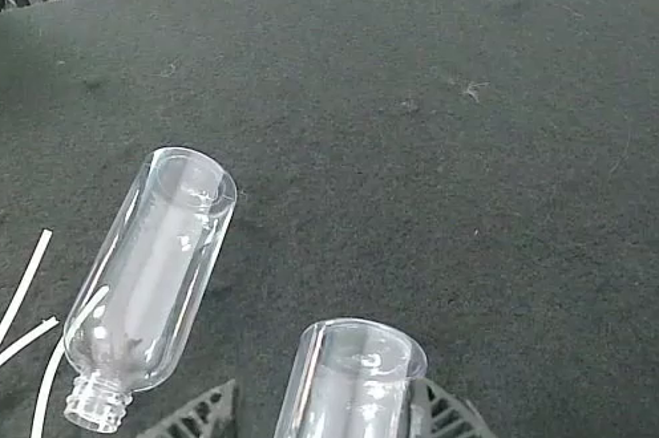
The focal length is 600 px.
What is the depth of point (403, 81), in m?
0.28
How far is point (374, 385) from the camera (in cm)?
17.2
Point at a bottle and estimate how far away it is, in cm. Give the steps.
Position in the image: (158, 254)
Opposite edges: (88, 427), (198, 152)
Span in pixels = √((198 − 88)² + (427 − 152)²) = 296 px
True span ≈ 11.0 cm
Distance = focal length × true span / span in pixels = 600 × 11.0 / 296 = 22.3 cm
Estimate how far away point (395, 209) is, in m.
0.24
